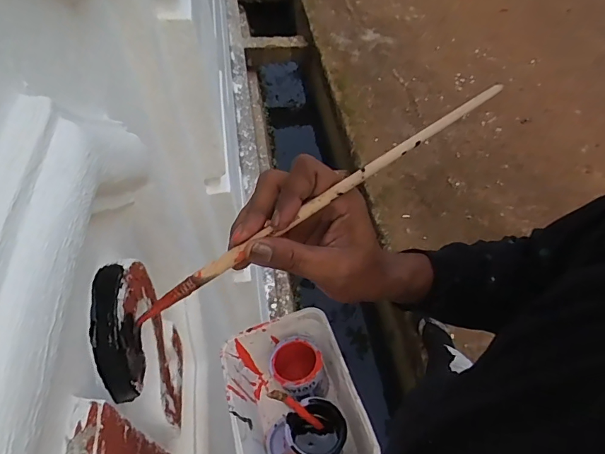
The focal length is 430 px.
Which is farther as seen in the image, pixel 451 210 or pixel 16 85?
pixel 451 210

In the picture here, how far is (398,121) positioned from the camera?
203.1 centimetres

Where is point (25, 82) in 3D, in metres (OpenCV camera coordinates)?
(-0.157, -0.082, 0.243)

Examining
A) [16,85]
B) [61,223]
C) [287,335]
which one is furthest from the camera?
[287,335]

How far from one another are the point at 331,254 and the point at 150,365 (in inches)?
7.25

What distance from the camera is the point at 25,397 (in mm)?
162

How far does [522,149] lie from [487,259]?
170.4 cm

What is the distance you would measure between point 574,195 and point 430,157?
58.2cm

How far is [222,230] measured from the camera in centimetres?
74.7

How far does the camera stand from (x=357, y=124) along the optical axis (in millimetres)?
1988

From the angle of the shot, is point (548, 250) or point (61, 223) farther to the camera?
point (548, 250)

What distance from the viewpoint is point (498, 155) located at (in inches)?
73.50

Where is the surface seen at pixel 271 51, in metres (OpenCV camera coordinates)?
(-0.186, -1.056, 2.583)

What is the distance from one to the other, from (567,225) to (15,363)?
442 millimetres

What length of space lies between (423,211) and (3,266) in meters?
1.663

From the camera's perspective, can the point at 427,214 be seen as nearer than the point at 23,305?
No

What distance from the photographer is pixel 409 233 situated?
1.666 metres

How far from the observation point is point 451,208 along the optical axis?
1.726m

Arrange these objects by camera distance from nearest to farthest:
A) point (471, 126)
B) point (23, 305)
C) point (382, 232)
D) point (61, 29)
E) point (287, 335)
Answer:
1. point (23, 305)
2. point (61, 29)
3. point (287, 335)
4. point (382, 232)
5. point (471, 126)

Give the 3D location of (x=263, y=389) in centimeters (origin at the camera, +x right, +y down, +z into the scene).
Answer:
(-4.4, 18.7, 49.2)

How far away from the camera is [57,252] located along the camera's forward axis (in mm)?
197

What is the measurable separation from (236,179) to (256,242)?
1669 millimetres

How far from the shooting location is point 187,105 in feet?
1.895
